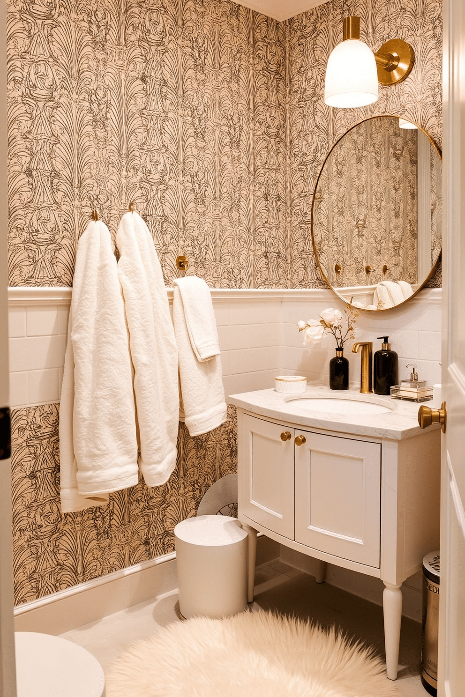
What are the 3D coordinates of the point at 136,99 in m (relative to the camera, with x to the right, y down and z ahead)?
(-0.36, -0.93, 2.11)

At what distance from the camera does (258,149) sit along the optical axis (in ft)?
8.34

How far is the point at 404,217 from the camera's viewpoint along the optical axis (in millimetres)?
2121

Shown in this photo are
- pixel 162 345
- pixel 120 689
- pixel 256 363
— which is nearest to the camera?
pixel 120 689

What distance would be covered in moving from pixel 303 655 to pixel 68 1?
229cm

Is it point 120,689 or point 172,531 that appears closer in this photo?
point 120,689

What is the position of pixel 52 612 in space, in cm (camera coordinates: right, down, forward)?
(-62, 91, 195)

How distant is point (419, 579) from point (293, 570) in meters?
0.61

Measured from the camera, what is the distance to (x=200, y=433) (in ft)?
7.04

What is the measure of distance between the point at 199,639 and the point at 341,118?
6.75 feet

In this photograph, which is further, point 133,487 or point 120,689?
point 133,487

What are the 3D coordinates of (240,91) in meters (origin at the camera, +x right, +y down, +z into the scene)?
(0.03, -1.12, 2.46)

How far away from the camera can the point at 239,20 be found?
2.45 m

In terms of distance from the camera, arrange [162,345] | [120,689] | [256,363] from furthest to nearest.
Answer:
[256,363]
[162,345]
[120,689]

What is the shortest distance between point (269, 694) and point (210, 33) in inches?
95.0

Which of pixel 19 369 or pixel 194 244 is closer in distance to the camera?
pixel 19 369

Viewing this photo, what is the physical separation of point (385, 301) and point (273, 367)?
2.25 ft

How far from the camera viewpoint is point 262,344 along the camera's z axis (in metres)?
2.62

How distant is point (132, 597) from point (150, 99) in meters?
1.91

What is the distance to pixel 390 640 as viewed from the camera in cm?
169

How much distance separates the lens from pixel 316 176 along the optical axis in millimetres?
2494

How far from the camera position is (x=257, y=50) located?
2514 millimetres

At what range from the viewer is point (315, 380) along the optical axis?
2.53 m
